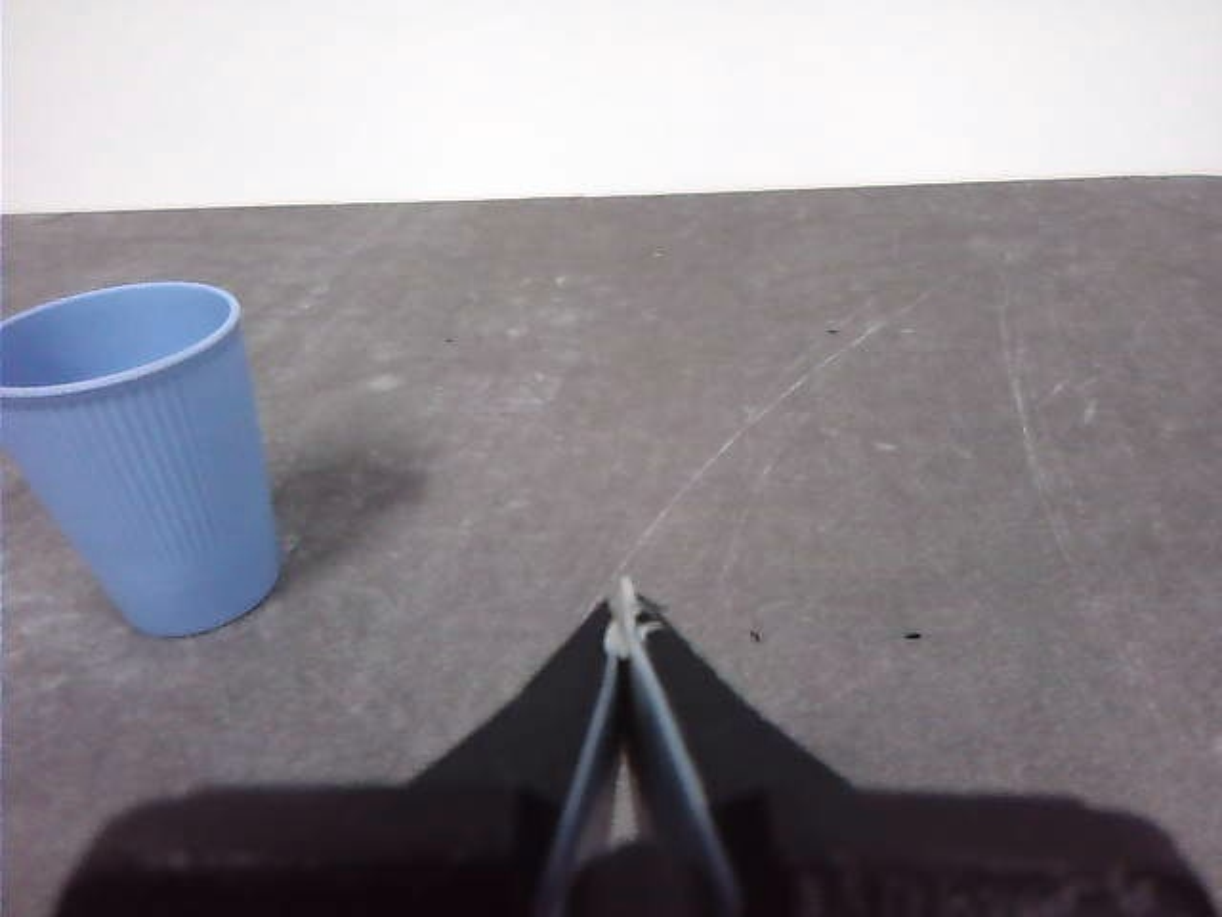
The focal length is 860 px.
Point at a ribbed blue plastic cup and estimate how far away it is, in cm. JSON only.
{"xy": [128, 425], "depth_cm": 25.6}
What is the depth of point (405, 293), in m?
0.563
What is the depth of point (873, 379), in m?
0.439
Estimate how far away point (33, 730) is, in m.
0.276
